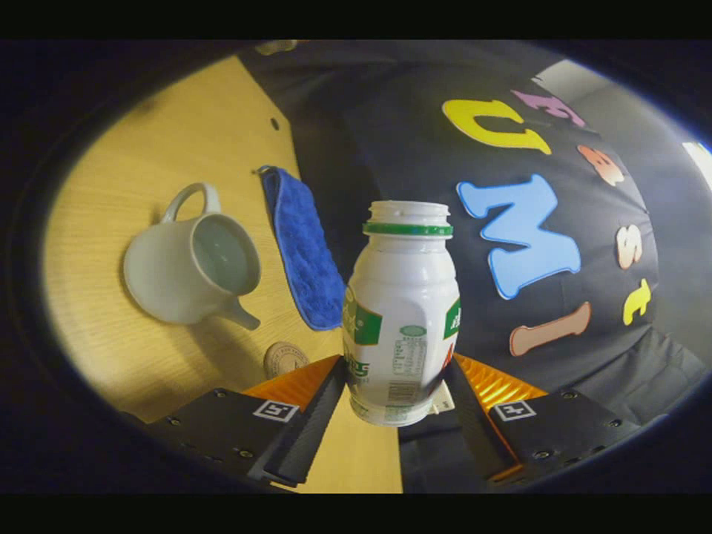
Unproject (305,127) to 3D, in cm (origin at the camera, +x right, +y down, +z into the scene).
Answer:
(-16.4, -46.9, 51.1)

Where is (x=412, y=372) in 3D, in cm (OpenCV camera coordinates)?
(2.8, 6.1, 10.1)

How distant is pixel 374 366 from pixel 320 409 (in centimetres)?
3.9

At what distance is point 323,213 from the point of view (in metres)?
0.510

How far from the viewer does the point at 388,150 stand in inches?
18.95

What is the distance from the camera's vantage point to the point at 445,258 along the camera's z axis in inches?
3.98

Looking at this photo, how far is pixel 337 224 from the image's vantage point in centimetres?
50.9

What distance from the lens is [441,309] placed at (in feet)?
0.306

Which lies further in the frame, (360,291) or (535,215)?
(535,215)

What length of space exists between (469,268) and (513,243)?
0.146 meters

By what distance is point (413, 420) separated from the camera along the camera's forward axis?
0.116m

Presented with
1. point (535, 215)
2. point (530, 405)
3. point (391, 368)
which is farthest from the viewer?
point (535, 215)

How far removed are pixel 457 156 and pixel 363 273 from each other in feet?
1.758

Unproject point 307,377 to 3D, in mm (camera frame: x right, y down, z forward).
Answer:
(-28, 67, 106)

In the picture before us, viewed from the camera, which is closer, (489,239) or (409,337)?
(409,337)

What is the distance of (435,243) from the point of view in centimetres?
9.7

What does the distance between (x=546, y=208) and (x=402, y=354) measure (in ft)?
2.034

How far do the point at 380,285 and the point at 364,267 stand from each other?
0.045 feet

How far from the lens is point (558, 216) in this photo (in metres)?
0.398

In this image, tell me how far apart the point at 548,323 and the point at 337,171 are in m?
0.746

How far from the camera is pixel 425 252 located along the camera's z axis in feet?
0.314

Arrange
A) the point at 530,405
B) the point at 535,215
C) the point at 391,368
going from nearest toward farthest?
the point at 530,405
the point at 391,368
the point at 535,215

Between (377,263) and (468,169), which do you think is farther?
(468,169)
